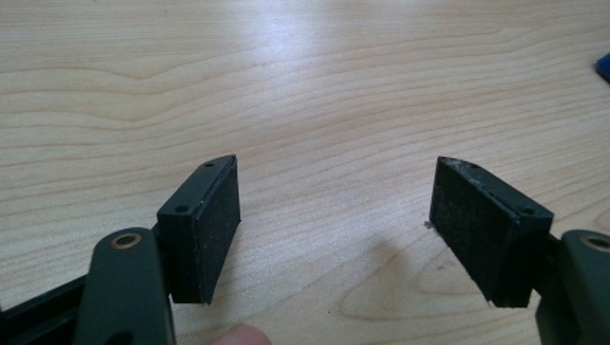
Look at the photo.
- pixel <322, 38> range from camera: 17.3 cm
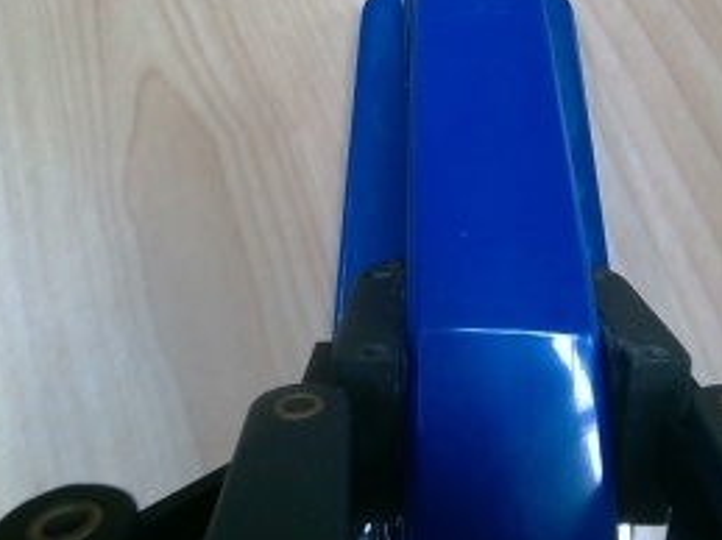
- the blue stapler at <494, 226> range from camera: 8.5 cm
